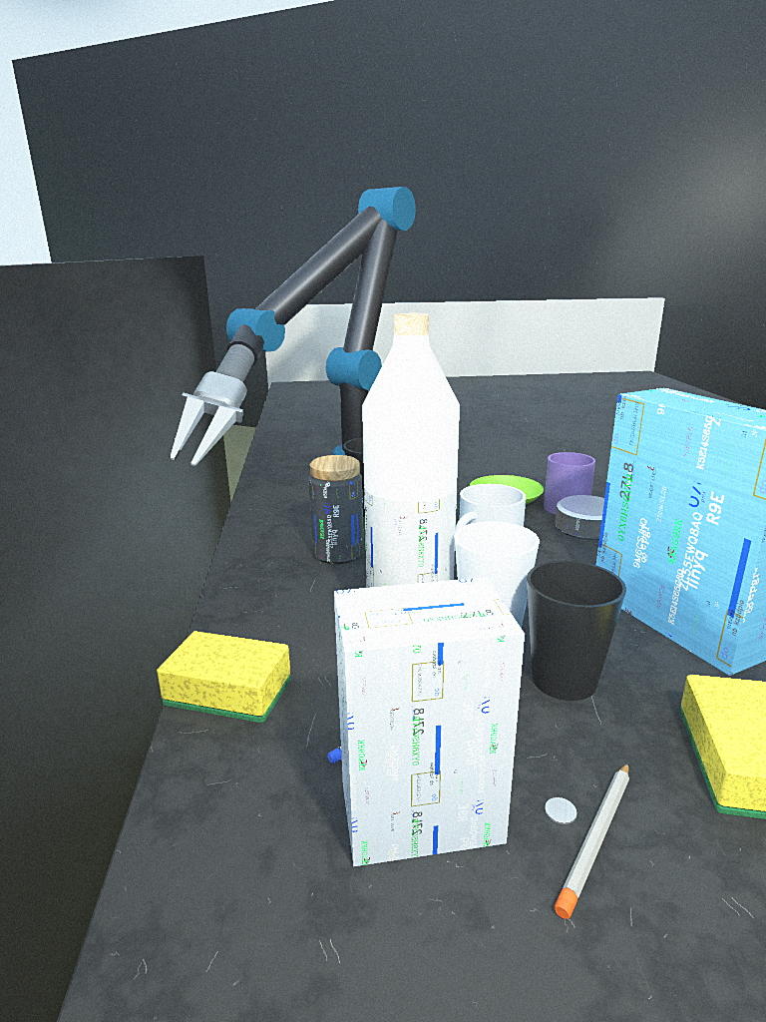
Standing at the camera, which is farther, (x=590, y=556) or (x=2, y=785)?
(x=590, y=556)

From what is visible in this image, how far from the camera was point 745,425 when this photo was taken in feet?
1.710

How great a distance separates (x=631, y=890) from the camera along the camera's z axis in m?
0.387

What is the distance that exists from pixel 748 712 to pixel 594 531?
0.384 metres

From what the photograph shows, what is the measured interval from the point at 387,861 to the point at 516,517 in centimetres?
44.6

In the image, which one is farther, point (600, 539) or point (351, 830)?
point (600, 539)

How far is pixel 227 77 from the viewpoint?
3.905 metres

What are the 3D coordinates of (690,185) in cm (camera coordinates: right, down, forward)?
(151.8, -160.6, 312.8)

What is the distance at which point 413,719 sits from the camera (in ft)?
1.201

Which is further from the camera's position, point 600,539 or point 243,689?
point 600,539

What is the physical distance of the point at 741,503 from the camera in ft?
1.760

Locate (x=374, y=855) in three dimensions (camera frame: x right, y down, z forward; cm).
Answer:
(-0.5, 21.9, 40.3)

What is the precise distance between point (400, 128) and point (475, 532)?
3692mm

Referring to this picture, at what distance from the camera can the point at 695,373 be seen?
11.191 feet

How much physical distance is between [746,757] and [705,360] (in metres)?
3.419

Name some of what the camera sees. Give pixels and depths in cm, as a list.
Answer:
- coin (561, 810): 44.0 cm
- sponge (225, 676): 52.6 cm

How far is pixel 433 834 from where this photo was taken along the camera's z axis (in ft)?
1.326

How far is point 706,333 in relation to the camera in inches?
130.87
